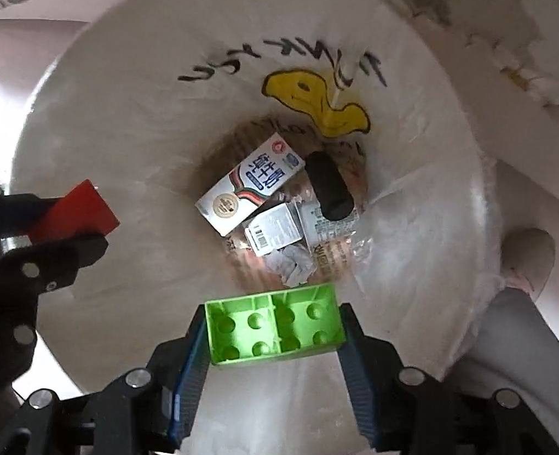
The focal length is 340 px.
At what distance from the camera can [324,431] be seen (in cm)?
14.5

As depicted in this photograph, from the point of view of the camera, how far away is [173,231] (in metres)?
0.33

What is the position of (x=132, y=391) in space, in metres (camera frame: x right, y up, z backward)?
(-0.035, -0.039, -0.068)

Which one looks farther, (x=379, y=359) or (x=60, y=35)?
(x=60, y=35)

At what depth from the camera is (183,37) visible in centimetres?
17.1

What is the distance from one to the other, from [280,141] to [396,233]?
183mm

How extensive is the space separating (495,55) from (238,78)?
0.19 m

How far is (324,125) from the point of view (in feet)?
0.91

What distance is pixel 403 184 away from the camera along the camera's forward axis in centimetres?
18.7

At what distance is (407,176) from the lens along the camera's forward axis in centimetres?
17.8

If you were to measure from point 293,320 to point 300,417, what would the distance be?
9.8cm

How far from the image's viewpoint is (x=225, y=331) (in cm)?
10.7

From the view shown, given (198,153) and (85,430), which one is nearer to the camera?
(85,430)

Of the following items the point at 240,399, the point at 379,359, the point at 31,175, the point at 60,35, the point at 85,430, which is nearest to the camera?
the point at 85,430

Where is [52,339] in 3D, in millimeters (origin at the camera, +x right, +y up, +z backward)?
(-132, -65, -155)

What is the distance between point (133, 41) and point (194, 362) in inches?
6.67

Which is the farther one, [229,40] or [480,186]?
[229,40]

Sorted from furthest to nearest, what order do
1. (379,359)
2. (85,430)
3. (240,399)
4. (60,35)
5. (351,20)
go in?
(60,35) > (240,399) > (351,20) > (379,359) > (85,430)

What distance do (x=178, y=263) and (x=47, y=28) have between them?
0.57 metres

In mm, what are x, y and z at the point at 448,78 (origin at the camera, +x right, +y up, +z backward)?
(59, 52, -99)

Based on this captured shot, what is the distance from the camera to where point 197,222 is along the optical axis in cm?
37.3

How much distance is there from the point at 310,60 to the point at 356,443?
213mm

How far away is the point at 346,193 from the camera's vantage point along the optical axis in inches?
12.75
